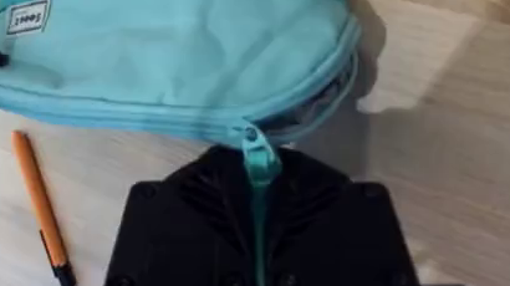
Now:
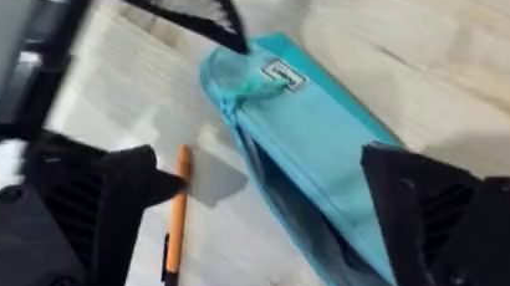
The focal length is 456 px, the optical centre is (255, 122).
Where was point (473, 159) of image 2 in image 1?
hidden
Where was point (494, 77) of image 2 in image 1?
out of view
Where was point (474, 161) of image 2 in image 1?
hidden
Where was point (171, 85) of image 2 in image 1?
out of view
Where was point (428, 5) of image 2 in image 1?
out of view
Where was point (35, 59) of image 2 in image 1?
out of view
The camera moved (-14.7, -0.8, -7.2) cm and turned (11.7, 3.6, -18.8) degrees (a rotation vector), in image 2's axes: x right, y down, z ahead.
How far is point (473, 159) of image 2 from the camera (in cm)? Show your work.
Match in image 1: hidden, so can't triangulate
Estimated depth ≈ 33.0 cm
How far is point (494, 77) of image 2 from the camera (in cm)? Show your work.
Match in image 1: out of view, so can't triangulate
Estimated depth ≈ 32.9 cm
